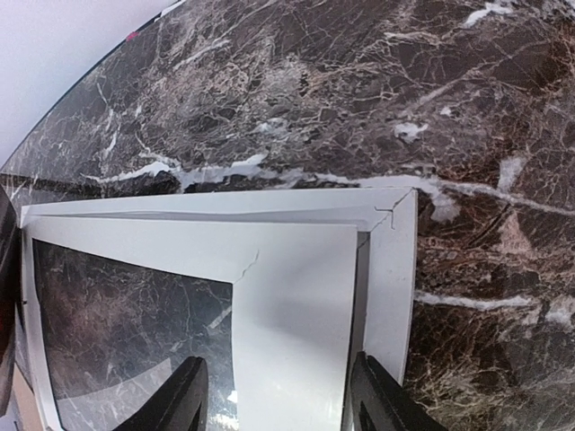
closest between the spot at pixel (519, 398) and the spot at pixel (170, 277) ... the spot at pixel (519, 398)
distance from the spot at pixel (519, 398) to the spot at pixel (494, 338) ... 29 mm
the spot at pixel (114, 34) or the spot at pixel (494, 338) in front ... the spot at pixel (494, 338)
